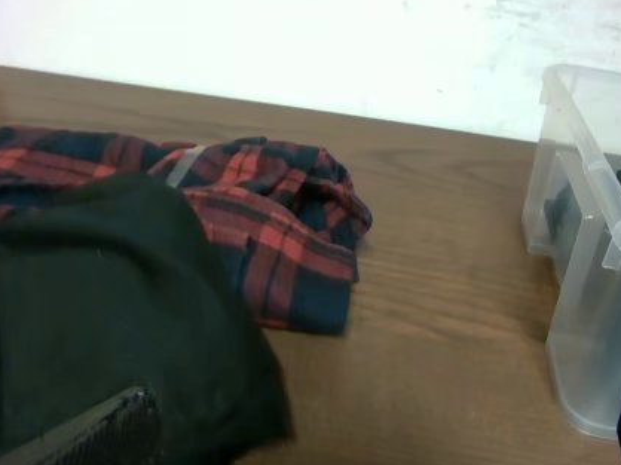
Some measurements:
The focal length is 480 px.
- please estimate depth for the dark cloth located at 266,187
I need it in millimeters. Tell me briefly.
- Estimated at 335 millimetres.
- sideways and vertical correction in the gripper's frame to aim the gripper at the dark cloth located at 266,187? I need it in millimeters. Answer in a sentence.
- You'd move 79 millimetres to the left and 43 millimetres down.
